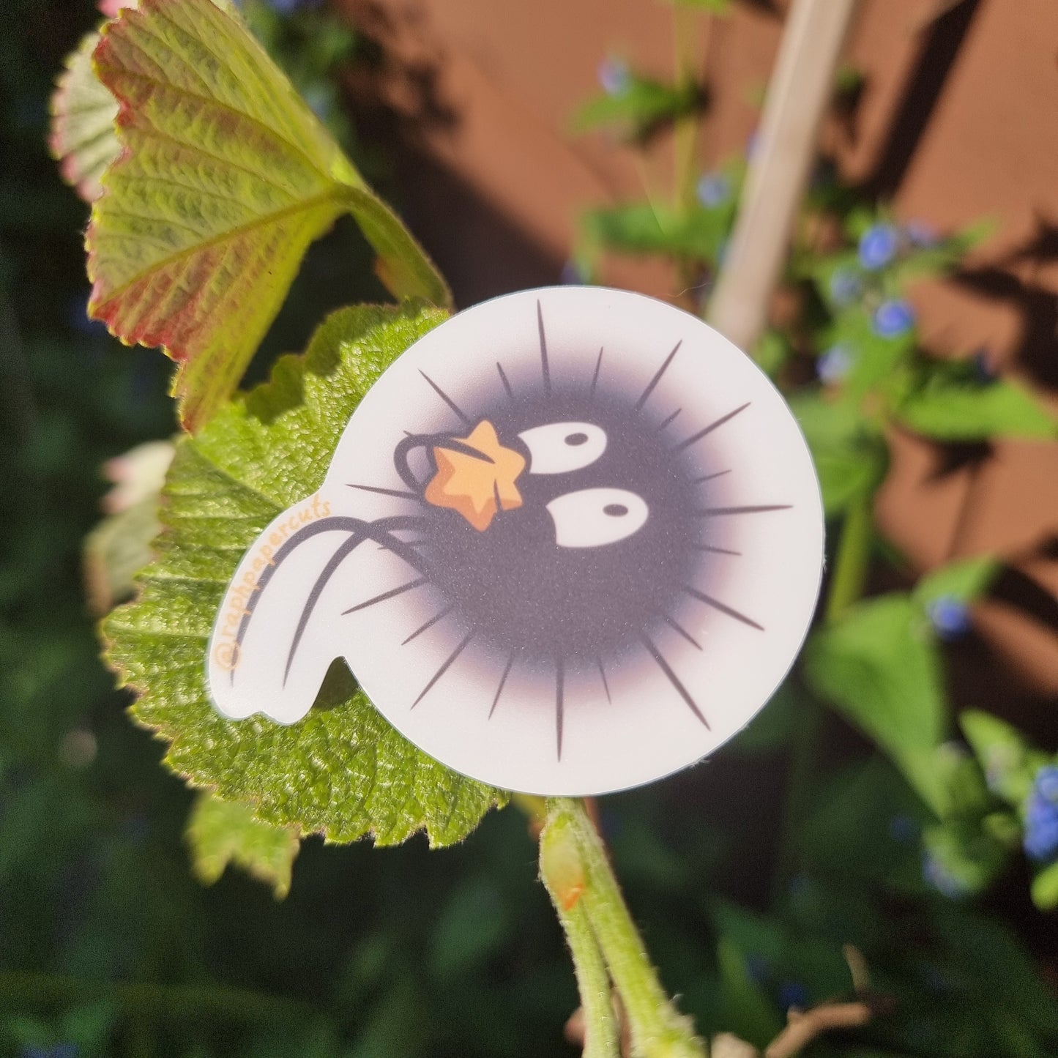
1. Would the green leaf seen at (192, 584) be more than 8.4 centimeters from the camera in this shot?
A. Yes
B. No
A
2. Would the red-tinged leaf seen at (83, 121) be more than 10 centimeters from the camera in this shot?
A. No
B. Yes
B
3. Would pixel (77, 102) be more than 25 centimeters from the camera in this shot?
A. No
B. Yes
A
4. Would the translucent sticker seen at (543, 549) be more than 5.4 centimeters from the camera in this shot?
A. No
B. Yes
B
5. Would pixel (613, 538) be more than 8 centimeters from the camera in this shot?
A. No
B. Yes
B
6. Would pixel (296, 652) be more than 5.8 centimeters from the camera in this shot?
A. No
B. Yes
B
